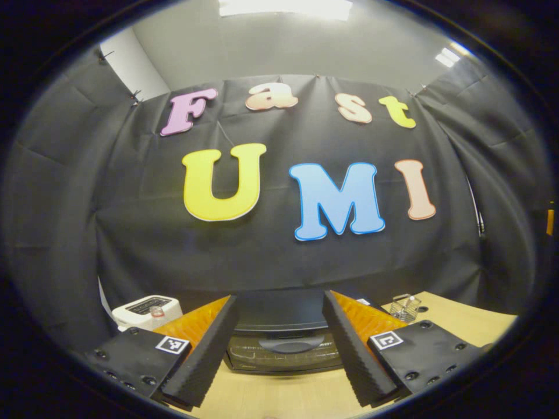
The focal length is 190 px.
Q1. Is the closed electric oven near column 282, row 343 more than 50 centimetres from where the picture was taken?
Options: Yes | No
A1. No

Q2. Could you estimate how far point column 201, row 272 is from the camera?
Options: 98 centimetres | 157 centimetres | 61 centimetres | 38 centimetres
A2. 61 centimetres

Q3. For this image, determine the depth of point column 159, row 170.
Options: 23 centimetres | 121 centimetres | 40 centimetres | 70 centimetres
A3. 70 centimetres

Q4. I need to know: is point column 355, row 119 nearer the camera than point column 250, row 244 is?
Options: Yes | No
A4. No

